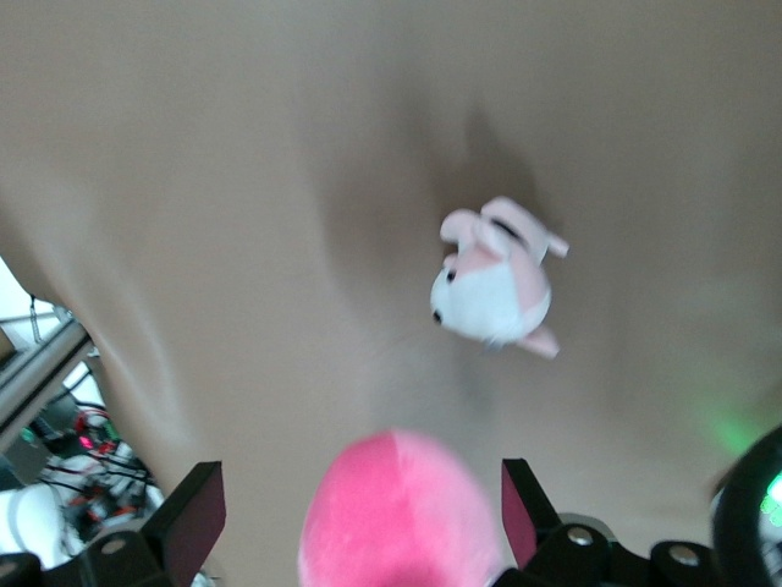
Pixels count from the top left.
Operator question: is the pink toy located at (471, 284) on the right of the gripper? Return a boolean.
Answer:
true
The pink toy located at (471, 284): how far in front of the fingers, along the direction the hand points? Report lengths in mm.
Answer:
311 millimetres ahead.
